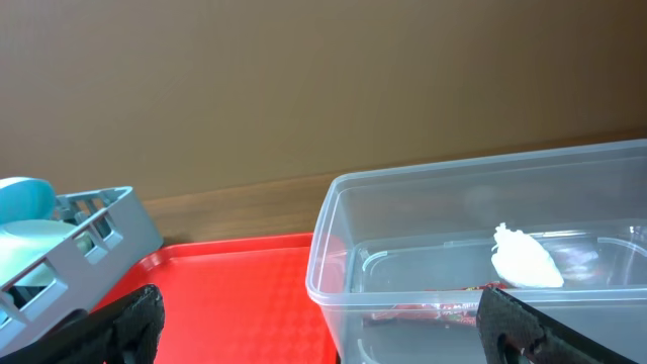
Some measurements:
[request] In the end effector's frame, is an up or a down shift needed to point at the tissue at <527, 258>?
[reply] Down
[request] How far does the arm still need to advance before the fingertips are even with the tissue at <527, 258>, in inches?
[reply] Approx. 6.4 inches
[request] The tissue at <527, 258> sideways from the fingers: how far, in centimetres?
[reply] 18.1 centimetres to the right
